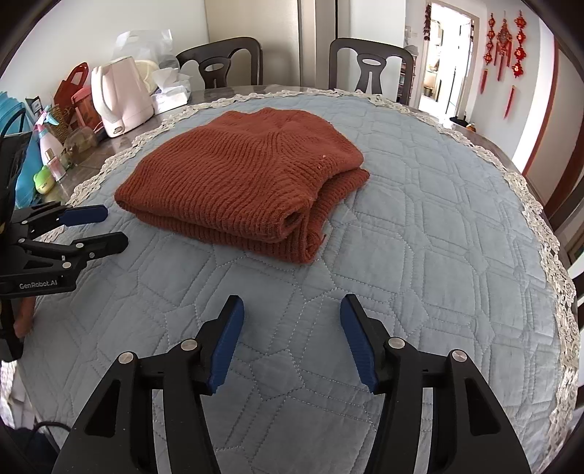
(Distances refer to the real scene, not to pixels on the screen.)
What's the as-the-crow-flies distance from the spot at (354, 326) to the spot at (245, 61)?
I get 36.8 in.
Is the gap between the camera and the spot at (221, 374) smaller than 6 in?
yes
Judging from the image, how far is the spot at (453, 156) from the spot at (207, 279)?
The distance is about 13.6 in.
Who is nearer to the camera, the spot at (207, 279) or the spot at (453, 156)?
I'd say the spot at (207, 279).
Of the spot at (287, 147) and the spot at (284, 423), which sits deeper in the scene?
The spot at (287, 147) is the farther one.
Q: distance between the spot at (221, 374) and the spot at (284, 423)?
Looks like 1.9 in.
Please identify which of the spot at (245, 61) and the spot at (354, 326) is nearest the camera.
The spot at (354, 326) sits closer.
